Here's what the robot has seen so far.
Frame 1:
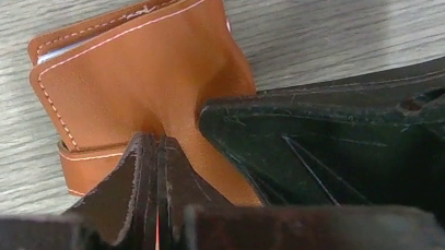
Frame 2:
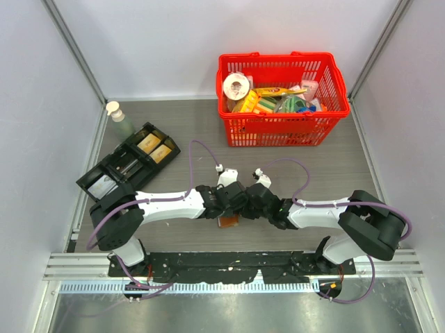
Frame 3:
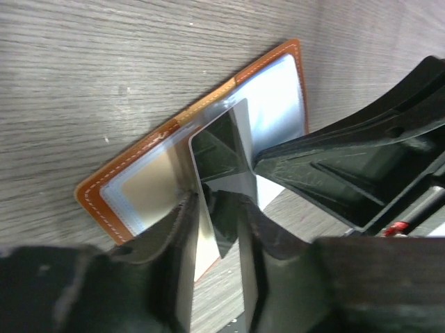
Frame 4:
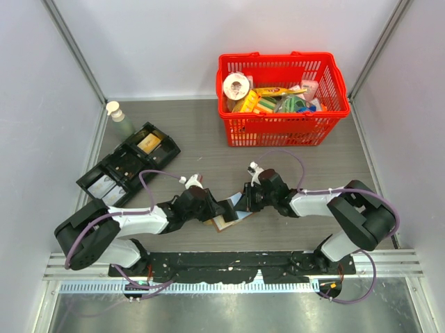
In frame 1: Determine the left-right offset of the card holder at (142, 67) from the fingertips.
Roughly 4mm to the left for the card holder at (142, 67).

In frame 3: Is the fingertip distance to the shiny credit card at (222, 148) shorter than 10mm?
No

